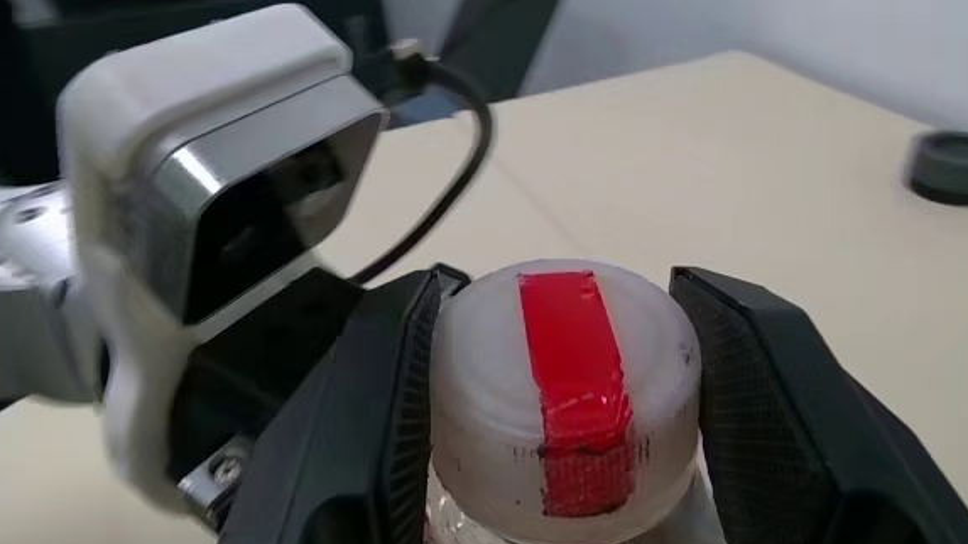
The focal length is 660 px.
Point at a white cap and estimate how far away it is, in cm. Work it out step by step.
Location: (568, 364)
Edge pixels: (433, 406), (696, 406)
Apparent size = 696 - 433 = 263 px
True size ~ 3.3 cm
Distance = focal length * true size / apparent size = 660 * 3.3 / 263 = 8.3 cm
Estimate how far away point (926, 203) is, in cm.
48.5
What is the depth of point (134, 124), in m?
0.092
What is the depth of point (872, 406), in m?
0.066
